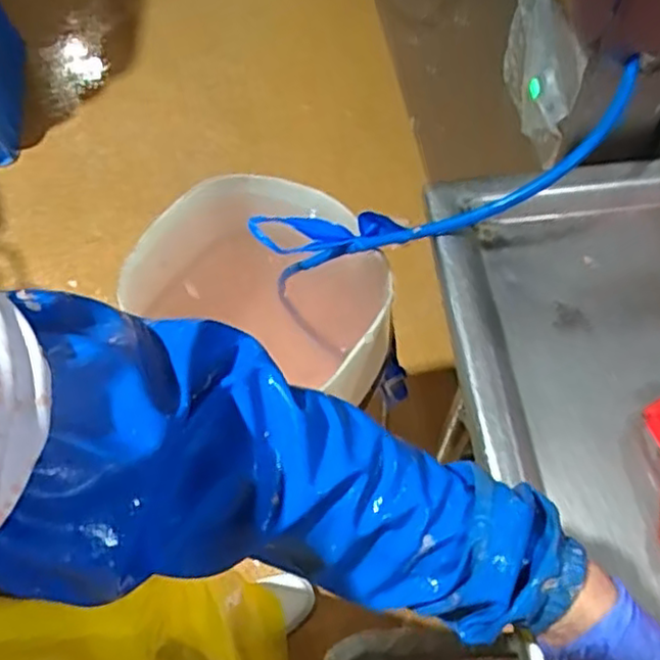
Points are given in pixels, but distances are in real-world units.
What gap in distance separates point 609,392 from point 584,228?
7.37 inches

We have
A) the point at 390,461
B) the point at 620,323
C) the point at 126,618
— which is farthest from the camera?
the point at 620,323

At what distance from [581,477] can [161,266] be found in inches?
21.50

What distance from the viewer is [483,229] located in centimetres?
72.5

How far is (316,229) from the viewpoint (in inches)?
30.24

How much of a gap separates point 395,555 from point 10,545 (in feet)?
0.639

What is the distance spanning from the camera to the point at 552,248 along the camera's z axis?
0.726m

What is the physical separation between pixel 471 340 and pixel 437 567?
30.1 cm

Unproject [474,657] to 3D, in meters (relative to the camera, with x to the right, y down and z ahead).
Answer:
(0.129, 0.293, 0.630)

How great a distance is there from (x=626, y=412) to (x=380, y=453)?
1.188 ft

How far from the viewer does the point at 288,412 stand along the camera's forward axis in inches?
13.72

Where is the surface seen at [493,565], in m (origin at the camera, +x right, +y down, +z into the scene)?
(0.086, 0.123, 0.368)

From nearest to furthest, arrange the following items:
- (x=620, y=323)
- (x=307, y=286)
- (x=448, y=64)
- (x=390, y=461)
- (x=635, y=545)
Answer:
(x=390, y=461), (x=635, y=545), (x=620, y=323), (x=307, y=286), (x=448, y=64)

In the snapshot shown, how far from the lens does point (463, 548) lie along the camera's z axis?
371mm

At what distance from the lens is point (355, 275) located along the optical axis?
0.839 meters

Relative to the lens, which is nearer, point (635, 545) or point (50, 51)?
point (635, 545)

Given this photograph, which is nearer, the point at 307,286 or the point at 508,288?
the point at 508,288

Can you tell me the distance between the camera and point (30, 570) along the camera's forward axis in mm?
270

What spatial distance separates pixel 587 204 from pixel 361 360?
291 millimetres

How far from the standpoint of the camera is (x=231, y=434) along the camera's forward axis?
340 millimetres

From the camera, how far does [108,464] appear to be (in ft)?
0.865

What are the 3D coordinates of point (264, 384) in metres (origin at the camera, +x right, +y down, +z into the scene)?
(-0.033, 0.027, 0.353)
